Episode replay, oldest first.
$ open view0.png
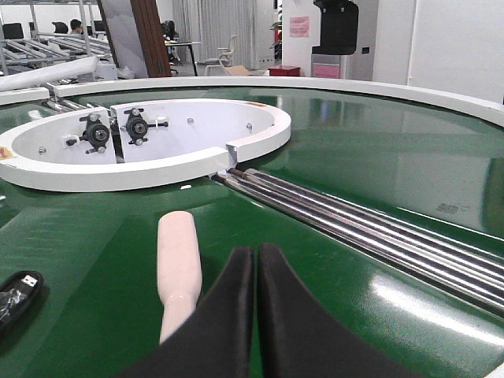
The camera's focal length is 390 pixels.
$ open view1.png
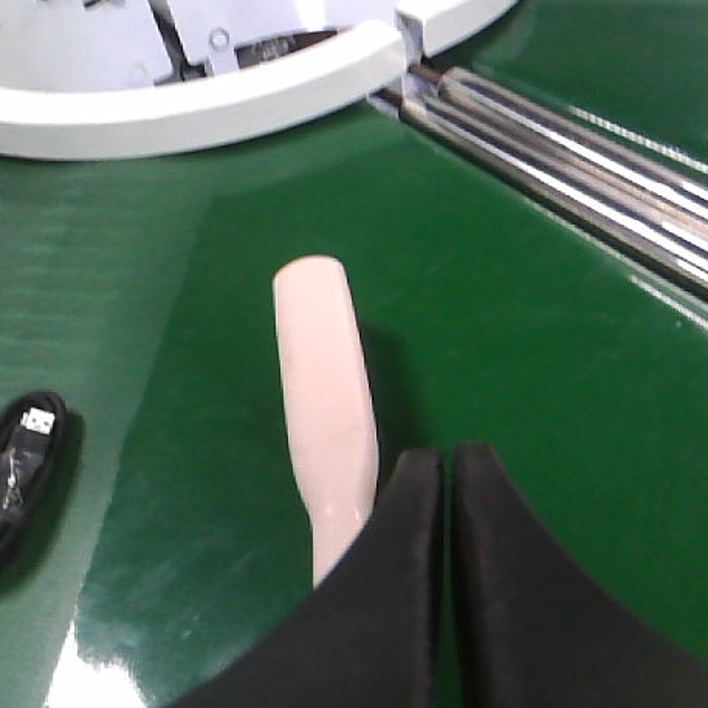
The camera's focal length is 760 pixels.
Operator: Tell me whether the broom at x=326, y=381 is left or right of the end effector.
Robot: left
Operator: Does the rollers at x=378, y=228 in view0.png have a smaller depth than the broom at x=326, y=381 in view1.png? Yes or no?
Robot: No
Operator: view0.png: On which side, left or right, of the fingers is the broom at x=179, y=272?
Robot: left
